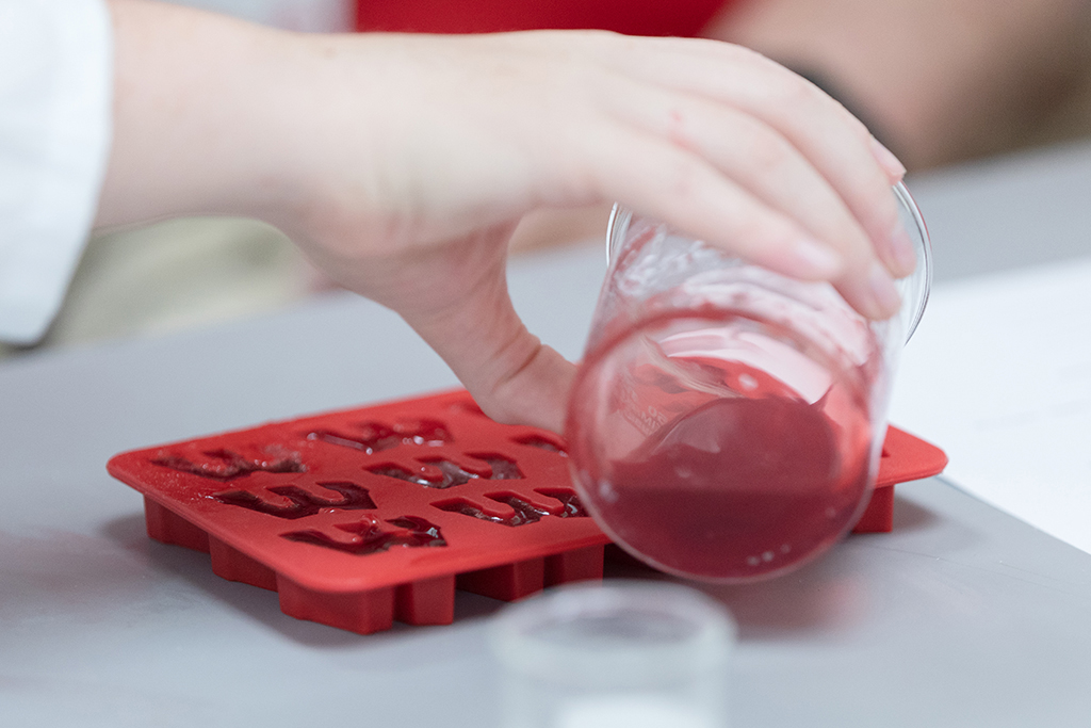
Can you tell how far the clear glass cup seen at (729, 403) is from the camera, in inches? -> 15.5 in
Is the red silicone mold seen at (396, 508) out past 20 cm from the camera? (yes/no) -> yes
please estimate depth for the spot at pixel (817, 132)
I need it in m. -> 0.393 m
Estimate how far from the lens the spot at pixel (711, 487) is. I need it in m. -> 0.369 m
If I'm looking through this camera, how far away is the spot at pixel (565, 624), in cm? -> 32.5 cm
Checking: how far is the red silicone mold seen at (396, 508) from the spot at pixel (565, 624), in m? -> 0.106 m
